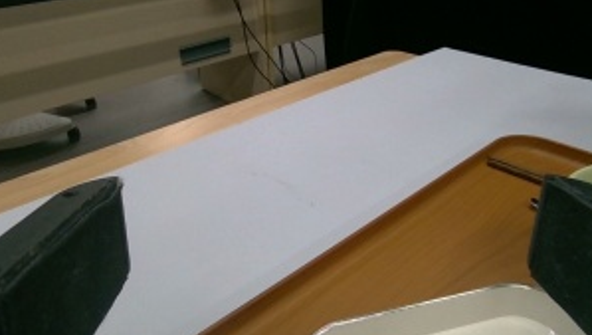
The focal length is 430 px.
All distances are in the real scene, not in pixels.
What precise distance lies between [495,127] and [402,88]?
0.452 ft

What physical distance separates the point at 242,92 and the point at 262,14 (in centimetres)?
41.2

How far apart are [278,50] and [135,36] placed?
0.580 metres

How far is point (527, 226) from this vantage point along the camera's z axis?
0.310 m

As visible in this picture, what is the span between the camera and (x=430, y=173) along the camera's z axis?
38.0 centimetres

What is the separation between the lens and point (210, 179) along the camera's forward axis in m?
0.383

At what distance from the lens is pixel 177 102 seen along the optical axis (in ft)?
6.709

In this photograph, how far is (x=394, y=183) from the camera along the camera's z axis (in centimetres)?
36.8

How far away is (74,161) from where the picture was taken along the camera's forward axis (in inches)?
17.87

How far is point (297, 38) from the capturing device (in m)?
1.741

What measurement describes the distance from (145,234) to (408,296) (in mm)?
192

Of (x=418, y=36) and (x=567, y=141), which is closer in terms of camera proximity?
(x=567, y=141)

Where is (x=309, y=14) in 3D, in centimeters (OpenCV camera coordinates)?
(5.5, -61.5, 173.0)

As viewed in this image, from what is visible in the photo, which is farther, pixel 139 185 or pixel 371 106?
pixel 371 106

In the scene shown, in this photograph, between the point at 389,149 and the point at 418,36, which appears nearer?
the point at 389,149

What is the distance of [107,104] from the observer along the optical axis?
2.051 meters

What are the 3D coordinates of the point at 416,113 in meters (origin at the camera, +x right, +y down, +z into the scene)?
(0.134, -0.060, 0.484)

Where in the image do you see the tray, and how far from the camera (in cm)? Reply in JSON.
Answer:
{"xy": [416, 246], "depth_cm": 29.6}
